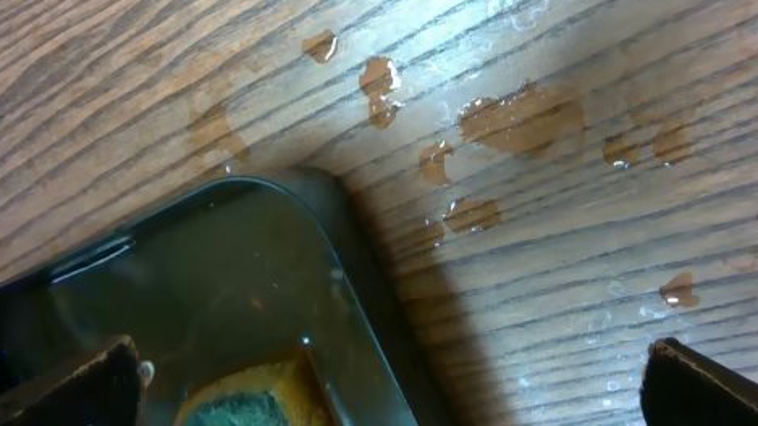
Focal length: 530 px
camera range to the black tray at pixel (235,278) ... 19cm
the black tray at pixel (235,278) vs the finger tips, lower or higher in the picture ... higher
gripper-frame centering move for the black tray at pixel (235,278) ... 6cm left / 4cm down
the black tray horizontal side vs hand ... left
